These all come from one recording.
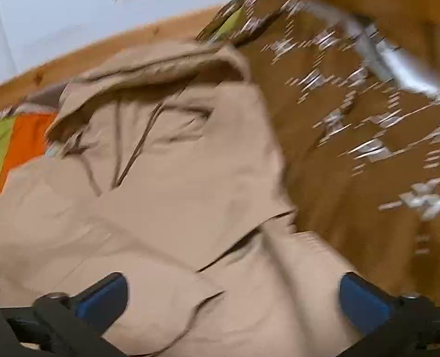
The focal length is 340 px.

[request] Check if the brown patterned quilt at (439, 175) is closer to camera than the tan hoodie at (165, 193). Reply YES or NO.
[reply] YES
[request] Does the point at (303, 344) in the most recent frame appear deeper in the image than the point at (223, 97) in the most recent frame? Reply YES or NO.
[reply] NO
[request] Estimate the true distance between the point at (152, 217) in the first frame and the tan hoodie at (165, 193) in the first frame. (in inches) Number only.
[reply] 1.5
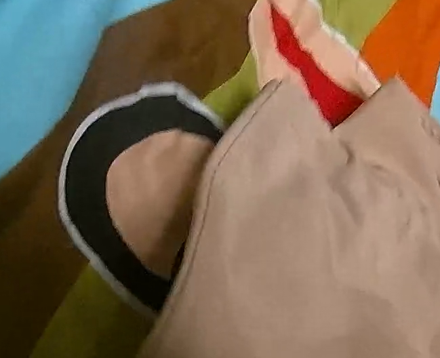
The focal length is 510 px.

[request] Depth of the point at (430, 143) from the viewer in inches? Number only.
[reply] 13.0
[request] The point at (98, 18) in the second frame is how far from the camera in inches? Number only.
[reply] 6.8
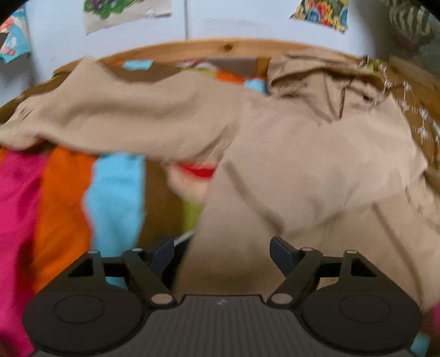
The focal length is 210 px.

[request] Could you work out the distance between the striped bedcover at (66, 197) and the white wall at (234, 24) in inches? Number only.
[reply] 24.6
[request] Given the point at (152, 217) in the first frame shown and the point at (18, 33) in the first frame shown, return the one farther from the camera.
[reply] point at (18, 33) in the first frame shown
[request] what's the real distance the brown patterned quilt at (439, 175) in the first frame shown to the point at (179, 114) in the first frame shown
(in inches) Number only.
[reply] 14.5
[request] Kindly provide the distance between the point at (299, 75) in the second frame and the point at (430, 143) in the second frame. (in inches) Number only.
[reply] 4.0
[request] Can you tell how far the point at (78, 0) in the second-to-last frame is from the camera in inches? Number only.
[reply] 6.5
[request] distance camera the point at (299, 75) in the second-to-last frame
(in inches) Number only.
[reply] 12.7
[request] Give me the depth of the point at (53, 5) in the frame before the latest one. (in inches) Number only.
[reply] 6.3
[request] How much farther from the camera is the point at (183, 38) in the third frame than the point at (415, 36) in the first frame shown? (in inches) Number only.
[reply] 2.9
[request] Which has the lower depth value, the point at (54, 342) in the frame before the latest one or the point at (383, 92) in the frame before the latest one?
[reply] point at (54, 342) in the frame before the latest one
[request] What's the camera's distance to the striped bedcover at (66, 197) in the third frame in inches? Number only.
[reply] 6.3
